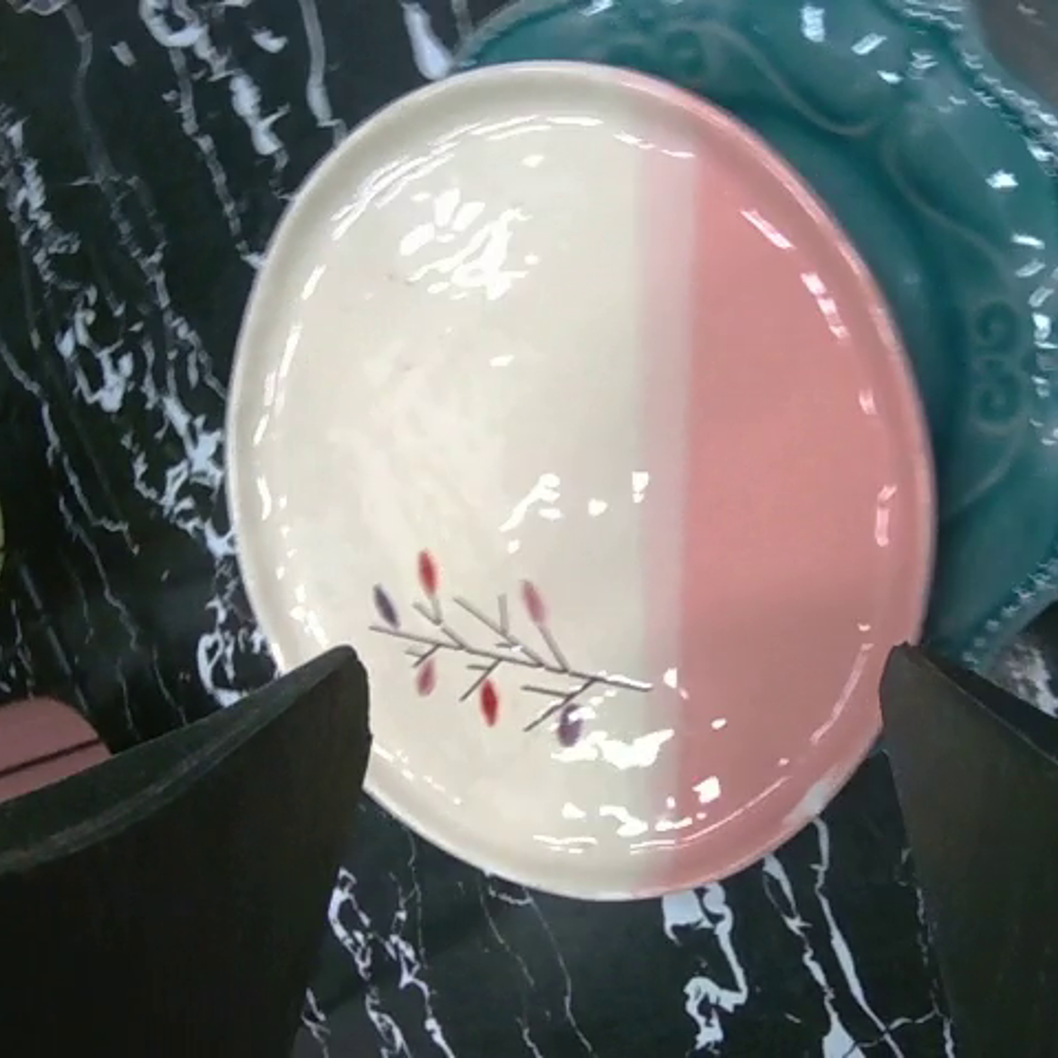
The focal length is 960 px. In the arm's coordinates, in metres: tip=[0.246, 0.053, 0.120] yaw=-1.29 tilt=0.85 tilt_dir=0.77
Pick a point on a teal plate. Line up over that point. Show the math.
Teal plate: at (862, 82)
Going straight down, the gripper lands at: (778, 583)
Offset right in the image: about 0.010 m
Offset up in the image: about 0.108 m
Image right, in the arm's axes = (cos(yaw), sin(yaw)) = (cos(-1.29), sin(-1.29)) = (0.277, -0.961)
Image up, in the arm's axes = (-sin(yaw), cos(yaw)) = (0.961, 0.277)
Move = offset right * image right + offset up * image up = 0.010 * (0.277, -0.961) + 0.108 * (0.961, 0.277) = (0.107, 0.020) m
Target = tip + move = (0.246, 0.053) + (0.107, 0.020) = (0.353, 0.073) m
Length of the move = sqrt(0.107^2 + 0.020^2) = 0.109 m
Already lined up (within 0.02 m)? 0.109 >= 0.02, so no
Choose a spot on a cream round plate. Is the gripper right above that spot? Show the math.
Cream round plate: at (583, 463)
Going straight down, the gripper lands at: (778, 583)
Offset right in the image: about -0.052 m
Offset up in the image: about 0.024 m
Image right, in the arm's axes = (cos(yaw), sin(yaw)) = (cos(-1.29), sin(-1.29)) = (0.277, -0.961)
Image up, in the arm's axes = (-sin(yaw), cos(yaw)) = (0.961, 0.277)
Move = offset right * image right + offset up * image up = -0.052 * (0.277, -0.961) + 0.024 * (0.961, 0.277) = (0.009, 0.057) m
Target = tip + move = (0.246, 0.053) + (0.009, 0.057) = (0.255, 0.110) m
Length of the move = sqrt(0.009^2 + 0.057^2) = 0.058 m
Lined up (within 0.02 m)? 0.058 >= 0.02, so no
